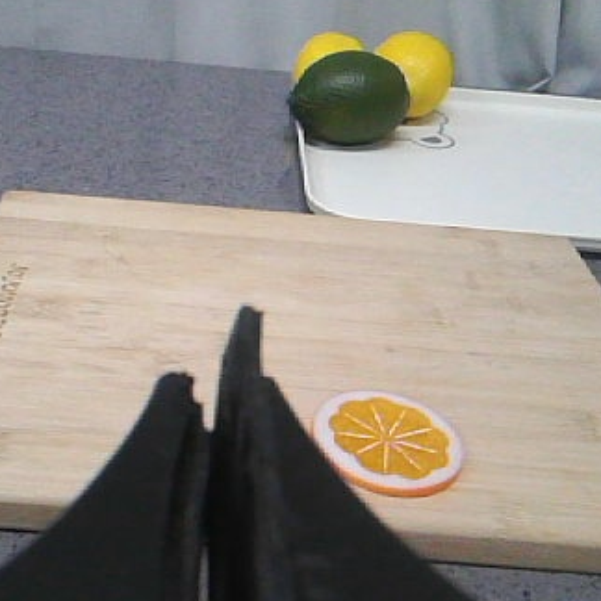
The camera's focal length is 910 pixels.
> If the camera pans right, does the yellow lemon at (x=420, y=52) leave the frame later or earlier than whatever is at the centre right now?
later
> If this image were projected onto a see-through screen, is the yellow lemon on the left or right for viewers on the projector's side?
right
> If a grasp were aimed at the exact centre of this view, on which side of the wooden board at (x=86, y=297) would the gripper close, left or right?
right
